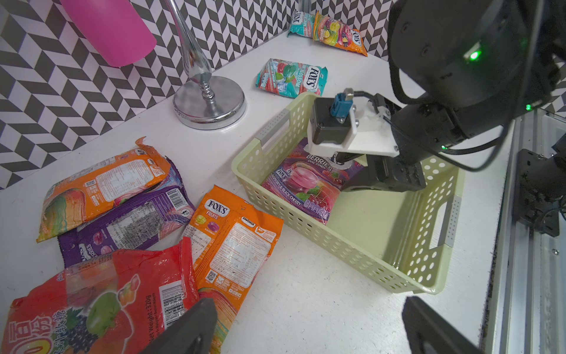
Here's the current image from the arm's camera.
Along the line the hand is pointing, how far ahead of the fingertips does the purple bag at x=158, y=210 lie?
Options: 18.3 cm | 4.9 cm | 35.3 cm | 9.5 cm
18.3 cm
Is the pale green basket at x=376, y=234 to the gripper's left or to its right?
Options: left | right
right
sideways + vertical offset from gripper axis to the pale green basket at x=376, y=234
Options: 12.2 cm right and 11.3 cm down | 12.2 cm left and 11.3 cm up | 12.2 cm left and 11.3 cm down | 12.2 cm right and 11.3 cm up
12.2 cm right and 11.3 cm down
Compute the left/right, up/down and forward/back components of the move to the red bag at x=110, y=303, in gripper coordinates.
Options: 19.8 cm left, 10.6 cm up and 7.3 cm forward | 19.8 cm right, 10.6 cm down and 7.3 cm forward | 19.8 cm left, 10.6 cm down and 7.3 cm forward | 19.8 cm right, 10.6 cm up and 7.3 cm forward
19.8 cm left, 10.6 cm down and 7.3 cm forward
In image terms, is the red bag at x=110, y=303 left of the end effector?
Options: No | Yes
Yes
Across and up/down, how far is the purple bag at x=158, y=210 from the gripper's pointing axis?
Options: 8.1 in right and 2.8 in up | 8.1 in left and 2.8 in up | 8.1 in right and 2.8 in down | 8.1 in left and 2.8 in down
8.1 in left and 2.8 in down
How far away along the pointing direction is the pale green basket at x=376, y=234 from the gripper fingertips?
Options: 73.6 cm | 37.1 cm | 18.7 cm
18.7 cm
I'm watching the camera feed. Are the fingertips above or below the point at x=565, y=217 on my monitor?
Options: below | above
below
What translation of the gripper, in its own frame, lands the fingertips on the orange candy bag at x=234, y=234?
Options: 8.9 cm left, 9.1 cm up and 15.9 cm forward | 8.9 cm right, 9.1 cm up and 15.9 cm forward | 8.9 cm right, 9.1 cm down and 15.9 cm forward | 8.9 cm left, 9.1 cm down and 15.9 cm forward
8.9 cm left, 9.1 cm down and 15.9 cm forward
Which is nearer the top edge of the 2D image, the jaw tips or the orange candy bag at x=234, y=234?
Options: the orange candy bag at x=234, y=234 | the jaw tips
the orange candy bag at x=234, y=234
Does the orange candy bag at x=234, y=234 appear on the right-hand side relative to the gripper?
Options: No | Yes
No
